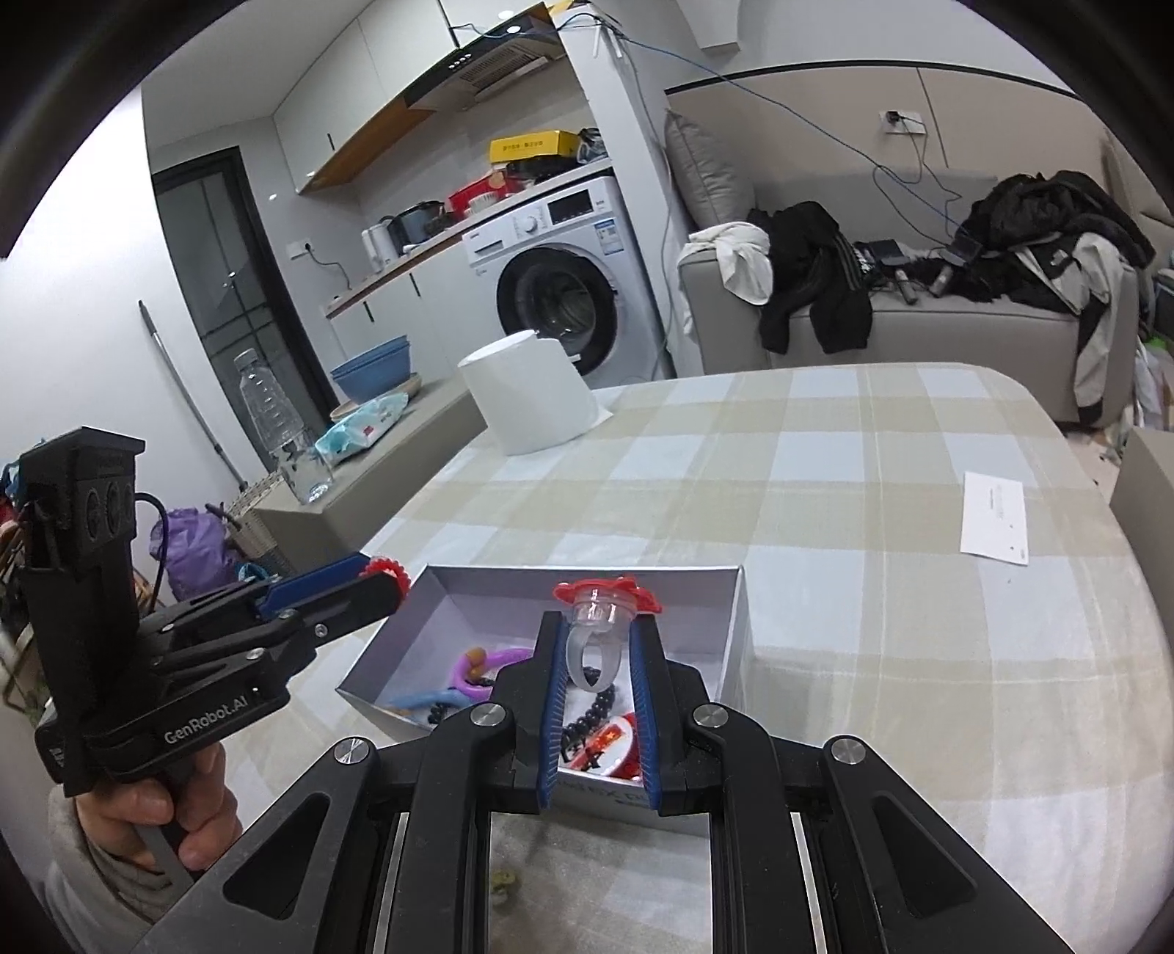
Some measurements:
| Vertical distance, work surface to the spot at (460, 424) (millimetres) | 16 |
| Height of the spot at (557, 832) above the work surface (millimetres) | 0 |
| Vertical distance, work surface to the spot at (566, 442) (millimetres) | 0 |
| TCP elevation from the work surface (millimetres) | 98 |
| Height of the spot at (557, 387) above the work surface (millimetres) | 56 |
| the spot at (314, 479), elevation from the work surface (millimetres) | 70 |
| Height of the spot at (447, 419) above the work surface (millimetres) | 34 |
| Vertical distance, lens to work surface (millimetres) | 196 |
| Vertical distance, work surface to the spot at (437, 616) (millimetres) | 36 |
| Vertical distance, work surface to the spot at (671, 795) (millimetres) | 121 |
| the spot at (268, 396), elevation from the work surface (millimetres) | 196 |
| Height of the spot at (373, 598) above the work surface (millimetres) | 112 |
